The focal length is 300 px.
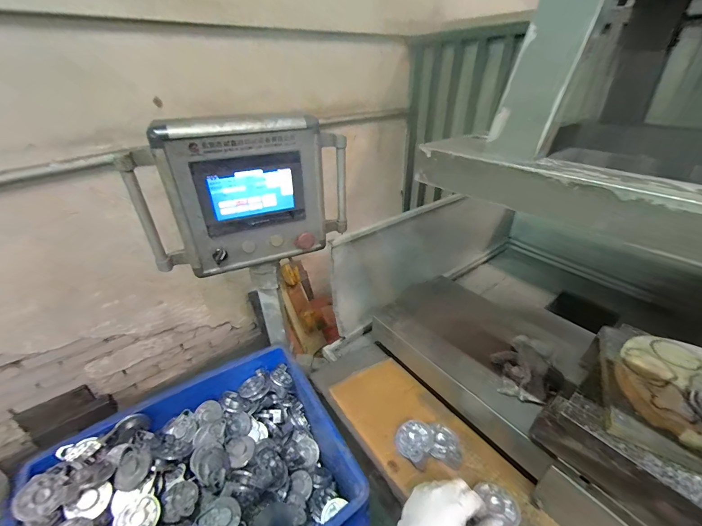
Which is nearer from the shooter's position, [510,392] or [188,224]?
[510,392]

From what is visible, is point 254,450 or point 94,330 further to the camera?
point 94,330

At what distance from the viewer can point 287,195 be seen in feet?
2.033

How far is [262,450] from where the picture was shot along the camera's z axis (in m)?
0.664

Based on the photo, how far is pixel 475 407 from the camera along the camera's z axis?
55.0cm

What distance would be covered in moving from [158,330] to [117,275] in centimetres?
34.1

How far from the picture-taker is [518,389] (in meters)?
0.501

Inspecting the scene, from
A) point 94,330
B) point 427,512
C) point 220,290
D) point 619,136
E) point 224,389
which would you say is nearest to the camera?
point 427,512

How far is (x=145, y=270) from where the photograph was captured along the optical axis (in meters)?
1.185

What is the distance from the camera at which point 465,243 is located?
35.64 inches

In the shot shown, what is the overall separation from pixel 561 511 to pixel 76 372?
5.372 ft

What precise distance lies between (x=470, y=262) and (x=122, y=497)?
1028 millimetres

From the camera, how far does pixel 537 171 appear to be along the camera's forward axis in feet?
0.831

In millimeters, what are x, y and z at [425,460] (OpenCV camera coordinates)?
(124, 328, 502)

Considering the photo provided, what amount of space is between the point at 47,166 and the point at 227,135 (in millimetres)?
669

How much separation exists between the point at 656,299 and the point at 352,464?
85.5cm

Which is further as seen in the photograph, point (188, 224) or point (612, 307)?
point (612, 307)

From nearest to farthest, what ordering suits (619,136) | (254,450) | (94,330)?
(619,136), (254,450), (94,330)

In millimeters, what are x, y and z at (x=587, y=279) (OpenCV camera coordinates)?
(682, 49, 871)

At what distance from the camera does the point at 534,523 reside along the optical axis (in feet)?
1.421

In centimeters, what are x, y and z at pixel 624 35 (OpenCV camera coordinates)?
(35.8, -29.9, 39.5)

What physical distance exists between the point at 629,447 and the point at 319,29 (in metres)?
1.792

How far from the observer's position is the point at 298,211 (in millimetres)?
652
